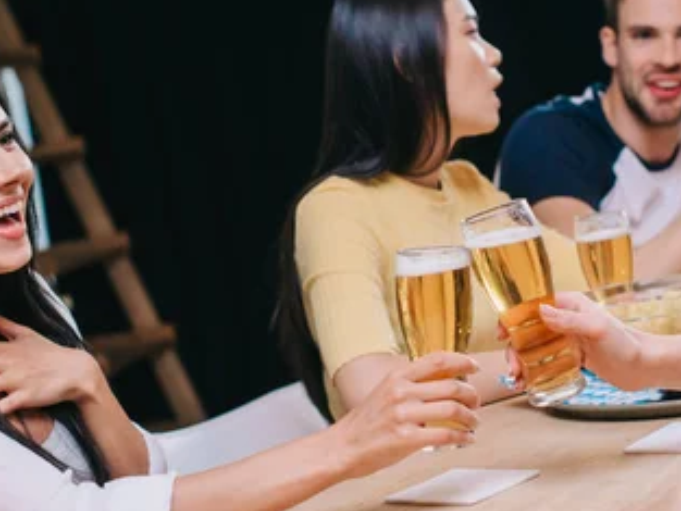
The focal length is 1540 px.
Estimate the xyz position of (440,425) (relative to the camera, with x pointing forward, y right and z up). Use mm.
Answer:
(1473, 95, -162)

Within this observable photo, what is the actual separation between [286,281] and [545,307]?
37.7 inches

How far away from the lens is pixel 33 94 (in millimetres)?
4920

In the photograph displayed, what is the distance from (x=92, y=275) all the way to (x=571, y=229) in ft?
8.45

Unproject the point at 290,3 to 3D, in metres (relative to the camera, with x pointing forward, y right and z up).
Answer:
(4.80, -0.16, 0.79)

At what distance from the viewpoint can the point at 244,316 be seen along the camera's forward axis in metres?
5.13

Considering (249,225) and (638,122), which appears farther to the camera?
(249,225)

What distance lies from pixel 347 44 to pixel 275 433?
0.75 meters

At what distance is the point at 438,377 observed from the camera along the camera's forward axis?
1.46 metres

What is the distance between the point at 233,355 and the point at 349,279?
296 cm

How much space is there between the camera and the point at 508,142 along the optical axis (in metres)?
3.38

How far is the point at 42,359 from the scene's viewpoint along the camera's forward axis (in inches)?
69.1

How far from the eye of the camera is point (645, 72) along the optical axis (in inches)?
130

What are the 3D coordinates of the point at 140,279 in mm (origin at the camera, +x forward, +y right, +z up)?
(5027, -651, -78)

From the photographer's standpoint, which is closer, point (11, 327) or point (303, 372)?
point (11, 327)

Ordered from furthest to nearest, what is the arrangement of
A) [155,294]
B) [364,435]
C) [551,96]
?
1. [155,294]
2. [551,96]
3. [364,435]

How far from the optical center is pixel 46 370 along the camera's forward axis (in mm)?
1740

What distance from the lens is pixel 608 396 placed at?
1.81 m

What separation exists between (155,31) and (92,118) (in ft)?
1.36

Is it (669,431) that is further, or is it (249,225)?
(249,225)

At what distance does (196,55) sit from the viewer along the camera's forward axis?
498 centimetres

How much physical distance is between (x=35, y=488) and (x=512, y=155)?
2.05 m

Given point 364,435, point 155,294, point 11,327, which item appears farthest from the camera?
point 155,294
